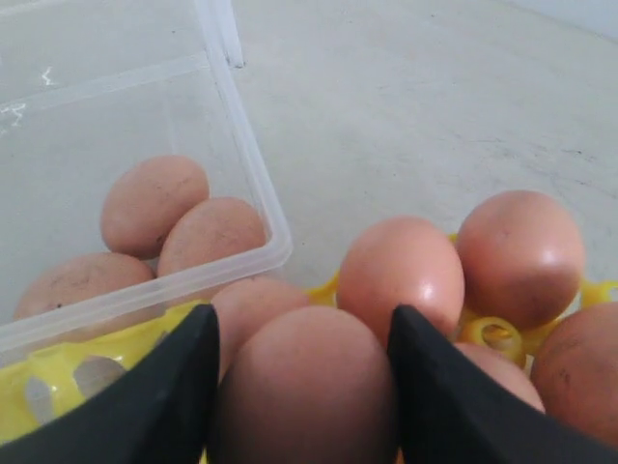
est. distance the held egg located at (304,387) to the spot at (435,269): 2.9 inches
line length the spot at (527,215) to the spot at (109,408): 5.4 inches
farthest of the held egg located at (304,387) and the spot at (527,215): the spot at (527,215)
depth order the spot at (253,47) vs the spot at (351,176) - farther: the spot at (253,47)
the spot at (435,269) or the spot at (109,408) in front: the spot at (109,408)
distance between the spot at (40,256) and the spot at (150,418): 8.8 inches
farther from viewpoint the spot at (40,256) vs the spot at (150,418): the spot at (40,256)
